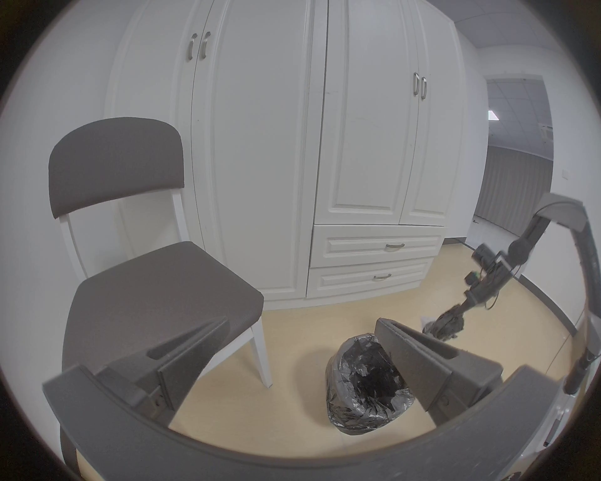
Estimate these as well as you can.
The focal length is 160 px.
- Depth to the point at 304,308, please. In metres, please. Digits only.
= 0.787
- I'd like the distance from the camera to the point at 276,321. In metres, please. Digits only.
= 0.700
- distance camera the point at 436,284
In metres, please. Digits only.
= 0.963
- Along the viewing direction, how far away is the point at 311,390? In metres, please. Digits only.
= 0.435
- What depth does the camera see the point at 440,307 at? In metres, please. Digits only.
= 0.762
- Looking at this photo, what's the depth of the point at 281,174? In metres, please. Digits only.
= 0.487
